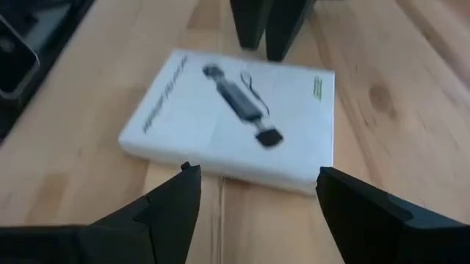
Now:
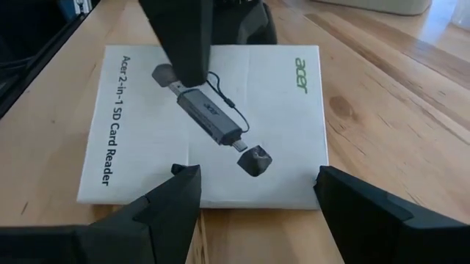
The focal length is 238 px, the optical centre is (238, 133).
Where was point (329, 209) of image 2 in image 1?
on the gripper
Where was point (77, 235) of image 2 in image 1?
on the gripper
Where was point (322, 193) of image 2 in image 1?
on the gripper
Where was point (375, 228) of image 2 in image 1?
on the gripper
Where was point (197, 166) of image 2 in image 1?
on the gripper
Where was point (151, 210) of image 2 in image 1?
on the gripper
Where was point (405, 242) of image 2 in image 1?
on the gripper
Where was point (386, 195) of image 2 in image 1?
on the gripper
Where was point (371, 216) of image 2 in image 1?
on the gripper
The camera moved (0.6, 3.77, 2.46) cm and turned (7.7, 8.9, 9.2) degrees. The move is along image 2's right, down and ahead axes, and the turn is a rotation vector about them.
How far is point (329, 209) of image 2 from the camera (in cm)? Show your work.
In image 1: it moves with the camera, so can't triangulate
Depth ≈ 9.1 cm
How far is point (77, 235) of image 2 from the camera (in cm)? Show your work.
In image 1: it moves with the camera, so can't triangulate
Depth ≈ 3.5 cm
